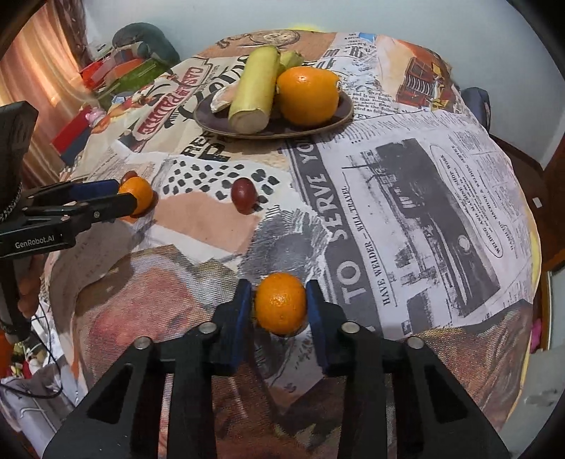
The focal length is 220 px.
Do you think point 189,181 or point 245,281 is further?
point 189,181

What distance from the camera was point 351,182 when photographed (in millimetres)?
170

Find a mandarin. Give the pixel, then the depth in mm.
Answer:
(281, 304), 105 mm

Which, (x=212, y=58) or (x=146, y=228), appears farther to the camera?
(x=212, y=58)

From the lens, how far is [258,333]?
4.75 inches

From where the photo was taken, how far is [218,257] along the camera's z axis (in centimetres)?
14.7

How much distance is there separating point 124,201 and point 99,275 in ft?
0.24

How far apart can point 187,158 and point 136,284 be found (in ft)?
0.48

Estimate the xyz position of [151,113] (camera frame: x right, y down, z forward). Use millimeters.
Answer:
(-216, -210, 292)

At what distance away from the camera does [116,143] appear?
25.2 centimetres

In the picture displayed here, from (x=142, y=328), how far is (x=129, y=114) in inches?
15.22

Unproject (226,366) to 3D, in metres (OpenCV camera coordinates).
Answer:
(-0.017, 0.046, 0.065)

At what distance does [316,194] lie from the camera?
16.6cm

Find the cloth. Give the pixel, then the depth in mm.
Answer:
(406, 198), 155 mm

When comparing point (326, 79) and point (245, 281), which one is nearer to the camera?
point (245, 281)

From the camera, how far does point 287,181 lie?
0.575ft

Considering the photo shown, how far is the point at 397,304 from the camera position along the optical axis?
11.8 cm

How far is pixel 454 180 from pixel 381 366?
0.643 ft

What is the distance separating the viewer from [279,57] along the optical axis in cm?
17.2
